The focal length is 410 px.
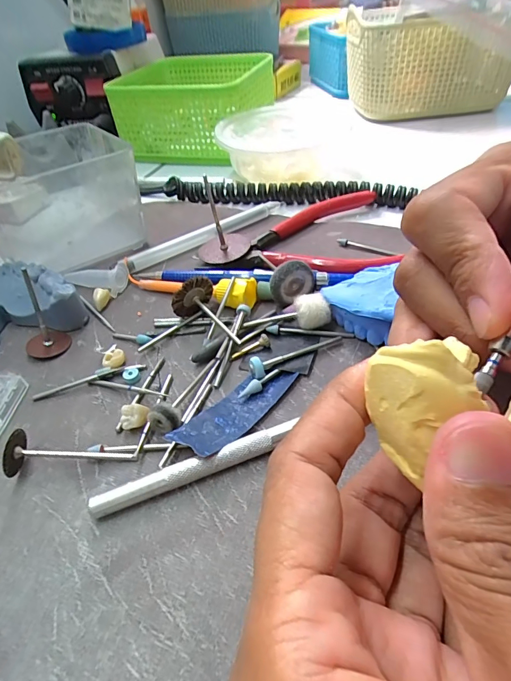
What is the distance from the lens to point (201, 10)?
0.553m

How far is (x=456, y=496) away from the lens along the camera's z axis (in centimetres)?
7.4

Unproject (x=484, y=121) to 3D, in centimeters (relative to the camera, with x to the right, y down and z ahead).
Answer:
(23.3, -22.3, 41.6)

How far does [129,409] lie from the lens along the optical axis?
0.547 feet

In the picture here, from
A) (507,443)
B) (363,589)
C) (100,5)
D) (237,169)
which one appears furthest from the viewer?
(100,5)

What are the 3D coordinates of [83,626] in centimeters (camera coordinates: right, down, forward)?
(-5.0, 8.3, 11.9)

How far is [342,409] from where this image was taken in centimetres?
10.1

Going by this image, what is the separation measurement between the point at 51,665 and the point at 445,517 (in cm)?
11.5

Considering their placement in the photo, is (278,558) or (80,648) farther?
(80,648)

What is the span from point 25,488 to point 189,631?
8.1 centimetres

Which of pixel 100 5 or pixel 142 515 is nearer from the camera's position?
pixel 142 515

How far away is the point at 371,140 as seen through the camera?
1.461ft

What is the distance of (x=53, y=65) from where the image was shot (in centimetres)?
38.2

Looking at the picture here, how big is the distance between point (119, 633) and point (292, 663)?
75 millimetres

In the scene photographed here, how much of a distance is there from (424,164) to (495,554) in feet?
1.523

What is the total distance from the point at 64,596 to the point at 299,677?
0.304 ft

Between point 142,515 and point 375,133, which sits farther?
point 375,133

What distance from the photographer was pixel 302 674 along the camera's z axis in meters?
0.066

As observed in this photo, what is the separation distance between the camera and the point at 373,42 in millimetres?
374

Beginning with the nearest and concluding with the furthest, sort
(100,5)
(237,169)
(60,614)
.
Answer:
(60,614) < (237,169) < (100,5)

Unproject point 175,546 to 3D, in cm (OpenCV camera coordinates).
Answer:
(-2.6, 6.8, 13.4)

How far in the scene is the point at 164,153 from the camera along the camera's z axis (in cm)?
38.1
